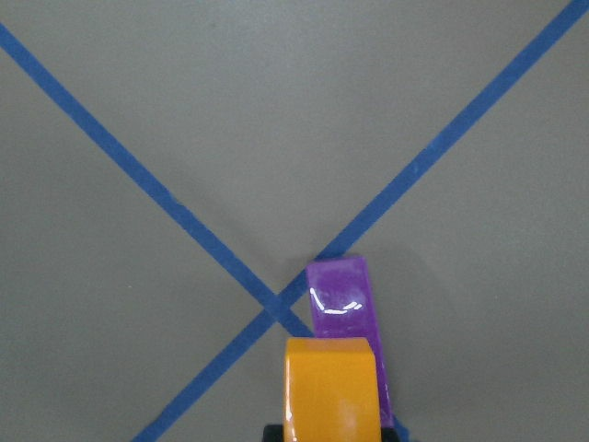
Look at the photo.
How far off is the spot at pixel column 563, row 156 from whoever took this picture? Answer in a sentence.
The spot at pixel column 563, row 156 sits 23.0 cm from the camera.
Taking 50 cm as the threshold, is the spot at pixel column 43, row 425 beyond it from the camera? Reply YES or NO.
NO
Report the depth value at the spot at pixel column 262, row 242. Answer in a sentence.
The spot at pixel column 262, row 242 is at a depth of 24.2 cm.
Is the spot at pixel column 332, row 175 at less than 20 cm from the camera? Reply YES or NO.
NO
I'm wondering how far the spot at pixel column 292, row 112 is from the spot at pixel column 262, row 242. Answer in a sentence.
The spot at pixel column 292, row 112 lies at a distance from the spot at pixel column 262, row 242 of about 7.5 cm.
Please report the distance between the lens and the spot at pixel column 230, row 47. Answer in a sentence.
In camera coordinates, the spot at pixel column 230, row 47 has a depth of 24.3 cm.
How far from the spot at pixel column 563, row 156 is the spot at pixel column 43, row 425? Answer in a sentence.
distance from the spot at pixel column 43, row 425 to the spot at pixel column 563, row 156 is roughly 33.5 cm
